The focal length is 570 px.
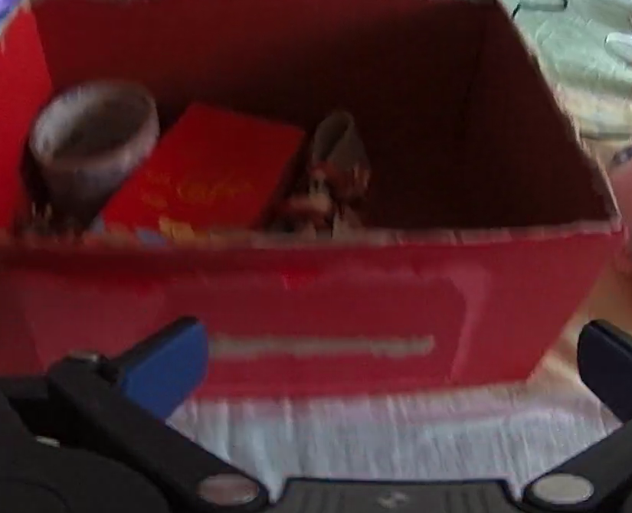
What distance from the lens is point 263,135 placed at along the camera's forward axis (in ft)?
1.100

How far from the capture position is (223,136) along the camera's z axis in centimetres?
33.4

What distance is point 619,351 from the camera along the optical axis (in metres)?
0.110

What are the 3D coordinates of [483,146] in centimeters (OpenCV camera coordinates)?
(10.3, -6.7, 33.6)

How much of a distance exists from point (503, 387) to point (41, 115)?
313 millimetres

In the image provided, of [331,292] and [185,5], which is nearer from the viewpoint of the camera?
[331,292]

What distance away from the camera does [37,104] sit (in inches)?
12.51

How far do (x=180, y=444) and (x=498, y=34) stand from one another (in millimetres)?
296

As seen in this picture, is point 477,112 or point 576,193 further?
point 477,112

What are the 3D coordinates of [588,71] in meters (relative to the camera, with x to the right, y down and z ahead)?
(0.263, -0.177, 0.486)

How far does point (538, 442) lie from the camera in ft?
0.873

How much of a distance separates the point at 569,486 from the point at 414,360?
0.191 metres

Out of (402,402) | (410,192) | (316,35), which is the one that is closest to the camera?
(402,402)

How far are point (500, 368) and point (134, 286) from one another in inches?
6.97

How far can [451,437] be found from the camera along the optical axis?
0.886 feet

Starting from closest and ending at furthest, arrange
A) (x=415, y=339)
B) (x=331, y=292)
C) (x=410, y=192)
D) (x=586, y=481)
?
(x=586, y=481) < (x=331, y=292) < (x=415, y=339) < (x=410, y=192)

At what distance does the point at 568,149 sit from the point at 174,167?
0.691ft

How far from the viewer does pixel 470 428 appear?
0.272m

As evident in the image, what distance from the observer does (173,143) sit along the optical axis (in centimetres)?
32.7

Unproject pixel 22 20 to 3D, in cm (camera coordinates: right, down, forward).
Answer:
(-17.5, -12.8, 27.8)

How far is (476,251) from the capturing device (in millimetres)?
189

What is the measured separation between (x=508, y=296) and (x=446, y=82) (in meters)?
0.186

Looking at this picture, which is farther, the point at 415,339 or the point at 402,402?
the point at 402,402
